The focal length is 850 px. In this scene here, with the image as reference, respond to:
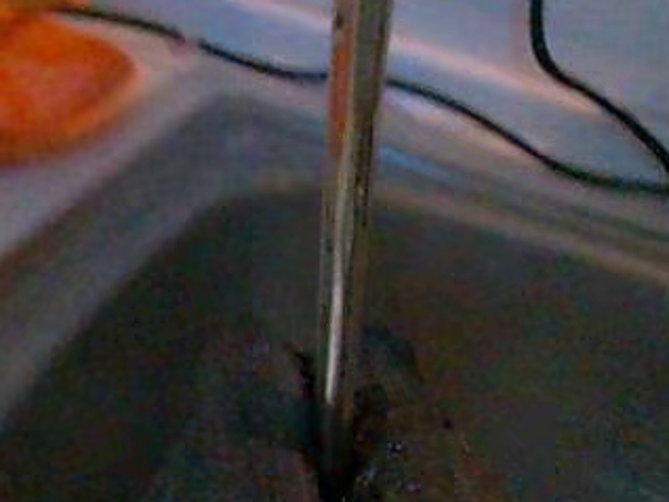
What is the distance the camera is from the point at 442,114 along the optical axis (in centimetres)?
46.4

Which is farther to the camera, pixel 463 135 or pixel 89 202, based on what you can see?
pixel 463 135

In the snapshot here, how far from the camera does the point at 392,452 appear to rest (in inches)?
2.78

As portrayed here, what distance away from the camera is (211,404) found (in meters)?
0.074

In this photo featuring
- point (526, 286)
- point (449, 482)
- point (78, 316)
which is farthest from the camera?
point (526, 286)

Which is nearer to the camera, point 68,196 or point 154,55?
point 68,196

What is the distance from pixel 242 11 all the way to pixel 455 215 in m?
0.170

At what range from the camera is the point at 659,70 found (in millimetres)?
443

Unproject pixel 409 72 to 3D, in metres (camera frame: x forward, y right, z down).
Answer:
(0.464, 0.039, -0.095)

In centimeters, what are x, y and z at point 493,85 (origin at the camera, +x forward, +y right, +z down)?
(45.6, 8.2, -8.6)

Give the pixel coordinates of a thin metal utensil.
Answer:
(356, 97)

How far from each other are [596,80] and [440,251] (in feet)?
0.437

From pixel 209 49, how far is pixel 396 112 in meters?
0.108

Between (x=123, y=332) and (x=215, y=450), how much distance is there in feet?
0.664

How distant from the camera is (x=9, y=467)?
19.5 centimetres

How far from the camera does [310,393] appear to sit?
0.078 meters

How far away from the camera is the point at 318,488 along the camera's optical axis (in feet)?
0.226

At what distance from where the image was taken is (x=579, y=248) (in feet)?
1.292
